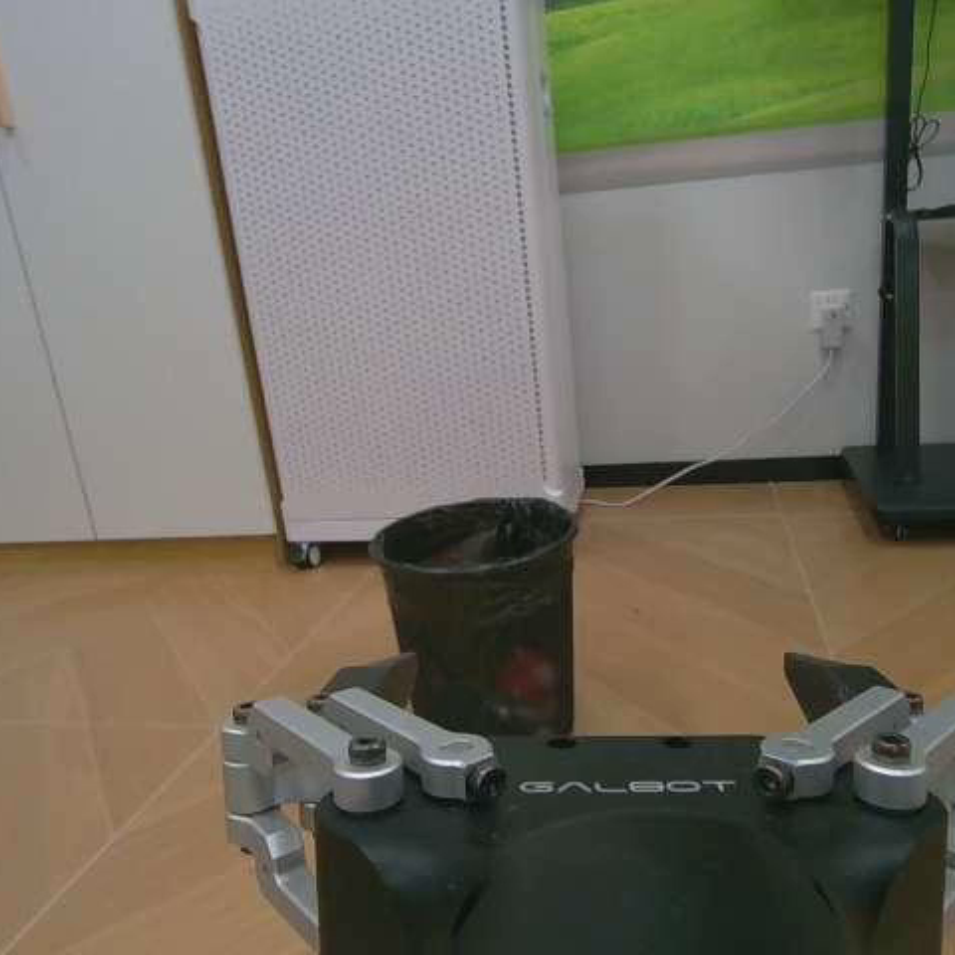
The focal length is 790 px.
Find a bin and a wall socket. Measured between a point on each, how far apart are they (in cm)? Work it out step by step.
Bin: at (476, 615), depth ≈ 80.3 cm
Wall socket: at (832, 311), depth ≈ 170.9 cm
Difference across the image ≈ 85.4 cm
Depth difference = 170.9 - 80.3 = 90.6 cm
Total distance = √(difference across the image² + depth difference²) = √(85.4² + 90.6²) = 124.5 cm
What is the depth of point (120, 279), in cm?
142.7
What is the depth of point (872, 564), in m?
1.363
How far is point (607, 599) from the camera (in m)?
1.317
